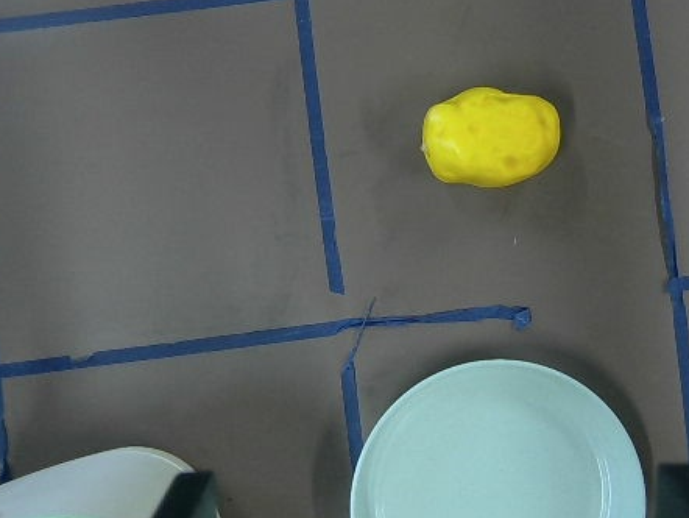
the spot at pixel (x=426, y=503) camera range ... 0.508 m
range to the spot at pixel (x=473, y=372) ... 0.493 m
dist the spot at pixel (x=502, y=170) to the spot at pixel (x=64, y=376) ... 0.333 m
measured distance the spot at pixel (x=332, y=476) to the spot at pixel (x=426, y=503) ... 0.068 m
